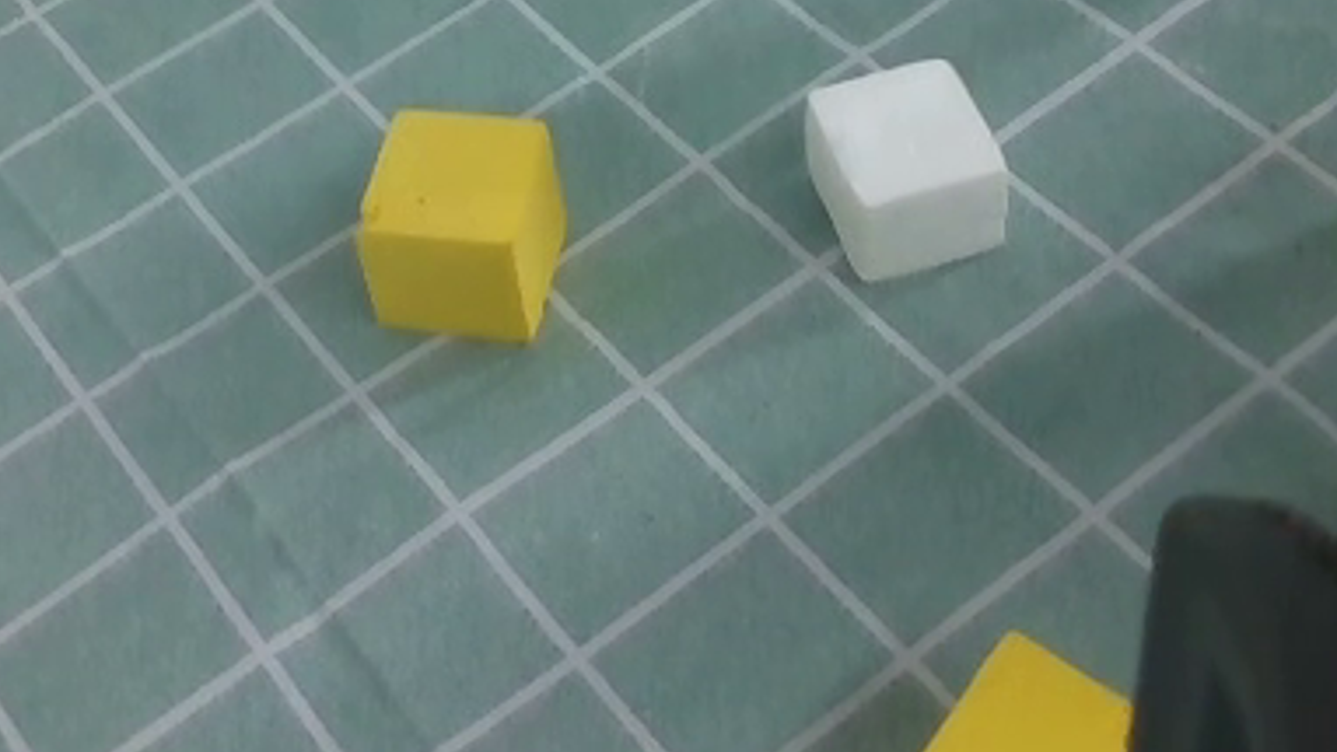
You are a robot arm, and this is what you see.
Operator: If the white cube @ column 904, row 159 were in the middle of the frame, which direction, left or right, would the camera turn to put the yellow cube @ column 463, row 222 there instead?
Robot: left
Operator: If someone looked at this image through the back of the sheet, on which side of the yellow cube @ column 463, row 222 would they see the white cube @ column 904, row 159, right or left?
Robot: left
